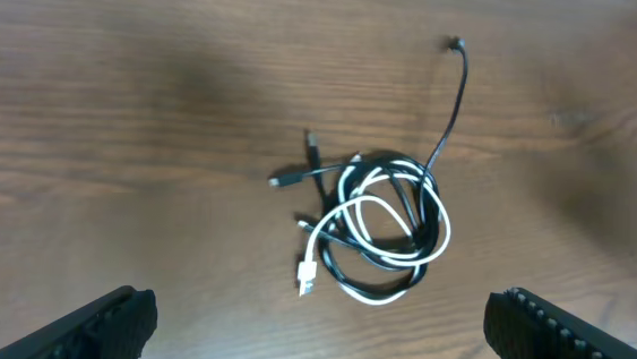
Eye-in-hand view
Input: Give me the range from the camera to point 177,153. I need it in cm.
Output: It's roughly 29.8 cm from the lens.
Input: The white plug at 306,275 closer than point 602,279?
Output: Yes
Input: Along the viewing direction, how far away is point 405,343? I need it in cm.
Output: It's roughly 32.2 cm from the lens.
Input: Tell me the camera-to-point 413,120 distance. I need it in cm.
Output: Roughly 38.5 cm from the viewpoint.
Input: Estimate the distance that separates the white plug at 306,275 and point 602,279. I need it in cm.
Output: Around 36.3 cm, point to point.
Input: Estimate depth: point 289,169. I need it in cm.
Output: 32.6 cm from the camera.
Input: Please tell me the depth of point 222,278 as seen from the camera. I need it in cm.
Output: 28.6 cm from the camera.
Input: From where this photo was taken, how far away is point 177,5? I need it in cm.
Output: Depth: 32.9 cm.
